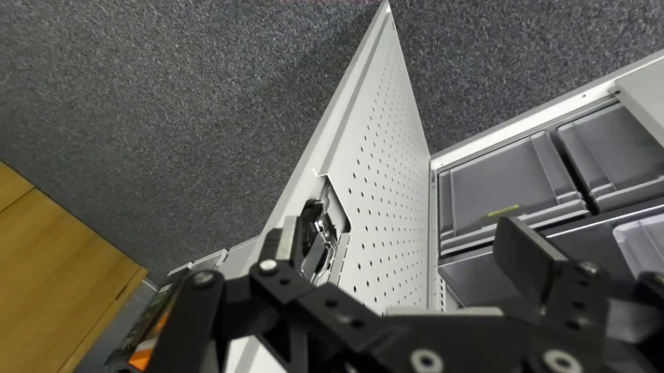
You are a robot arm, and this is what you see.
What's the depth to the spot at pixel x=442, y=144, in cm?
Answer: approximately 141.8 centimetres
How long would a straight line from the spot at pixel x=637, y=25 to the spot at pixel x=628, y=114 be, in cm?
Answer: approximately 26.2 centimetres
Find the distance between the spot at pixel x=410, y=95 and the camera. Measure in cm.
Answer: approximately 121.0 centimetres
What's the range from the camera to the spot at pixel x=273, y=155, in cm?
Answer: approximately 165.3 centimetres
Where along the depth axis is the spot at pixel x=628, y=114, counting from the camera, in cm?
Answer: approximately 104.5 centimetres
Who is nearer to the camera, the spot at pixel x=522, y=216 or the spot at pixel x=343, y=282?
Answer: the spot at pixel x=343, y=282
